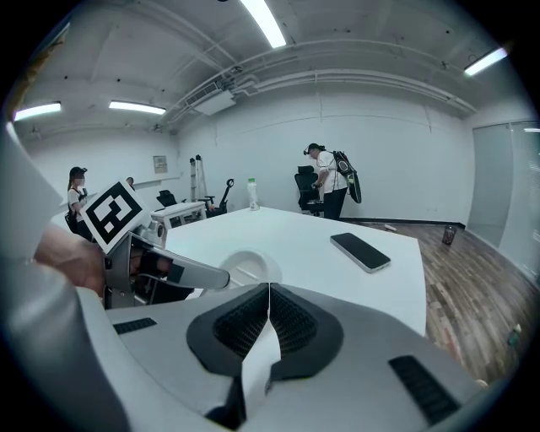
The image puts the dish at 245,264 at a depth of 18cm.
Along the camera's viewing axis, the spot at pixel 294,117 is 212cm out.
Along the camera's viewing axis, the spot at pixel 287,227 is 52cm out.
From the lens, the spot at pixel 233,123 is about 253cm away.
